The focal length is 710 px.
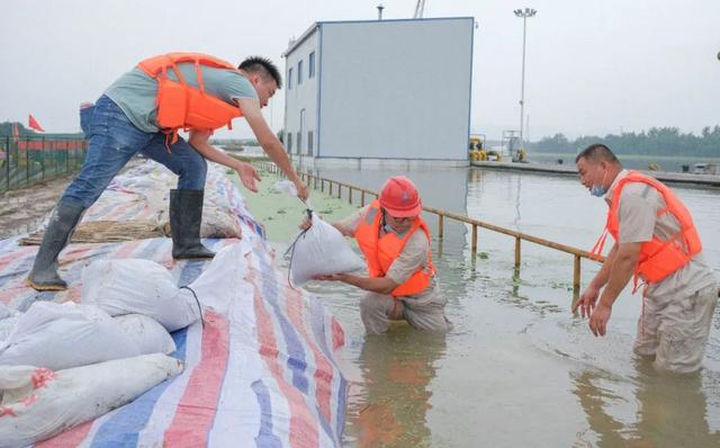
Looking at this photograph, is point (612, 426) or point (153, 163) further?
point (153, 163)

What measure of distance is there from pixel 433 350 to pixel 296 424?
2.54 metres

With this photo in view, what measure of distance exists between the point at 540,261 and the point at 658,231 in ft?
15.8

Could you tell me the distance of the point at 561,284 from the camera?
7617 millimetres

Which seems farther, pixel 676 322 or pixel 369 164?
pixel 369 164

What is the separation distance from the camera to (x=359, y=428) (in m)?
3.52

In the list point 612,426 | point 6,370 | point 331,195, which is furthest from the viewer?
point 331,195

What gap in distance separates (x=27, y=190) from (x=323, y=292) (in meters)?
11.9

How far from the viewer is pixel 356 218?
4.96 metres

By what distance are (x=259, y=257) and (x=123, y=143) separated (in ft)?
5.15

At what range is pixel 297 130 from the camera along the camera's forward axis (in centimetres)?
4241

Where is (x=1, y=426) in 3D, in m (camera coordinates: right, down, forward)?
(-1.04, 0.58, 2.04)

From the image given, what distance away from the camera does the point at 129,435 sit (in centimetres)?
215

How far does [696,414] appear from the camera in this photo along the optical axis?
387cm

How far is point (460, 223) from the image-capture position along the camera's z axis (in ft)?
42.7

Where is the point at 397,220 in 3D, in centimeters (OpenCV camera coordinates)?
(25, -3, 462)

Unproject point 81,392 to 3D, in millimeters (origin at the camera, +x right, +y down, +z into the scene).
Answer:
(-870, 526, 2207)

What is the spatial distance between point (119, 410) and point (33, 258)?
2.64m

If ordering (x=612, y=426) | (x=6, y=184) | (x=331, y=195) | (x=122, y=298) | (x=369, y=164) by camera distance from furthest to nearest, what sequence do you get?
(x=369, y=164) > (x=331, y=195) > (x=6, y=184) > (x=612, y=426) > (x=122, y=298)

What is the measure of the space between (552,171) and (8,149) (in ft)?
85.3

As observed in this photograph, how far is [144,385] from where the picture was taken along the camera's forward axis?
7.94 feet

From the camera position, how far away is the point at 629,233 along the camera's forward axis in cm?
401
